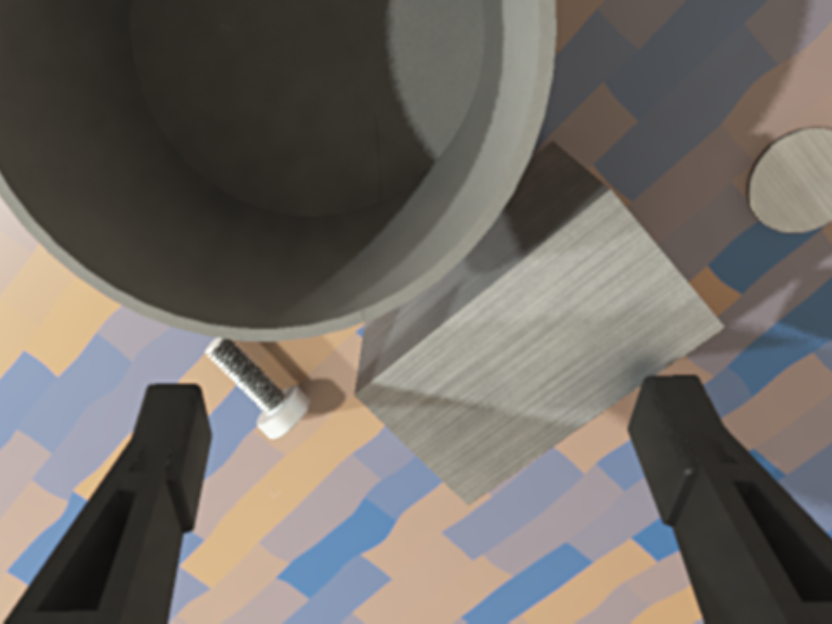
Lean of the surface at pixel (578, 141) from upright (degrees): 90
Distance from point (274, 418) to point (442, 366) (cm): 6.8
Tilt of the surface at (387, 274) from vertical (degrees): 1
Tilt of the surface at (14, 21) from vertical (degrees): 1
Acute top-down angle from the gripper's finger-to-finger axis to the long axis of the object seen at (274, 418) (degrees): 51
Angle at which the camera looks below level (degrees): 68
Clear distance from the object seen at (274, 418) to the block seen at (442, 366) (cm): 3.1
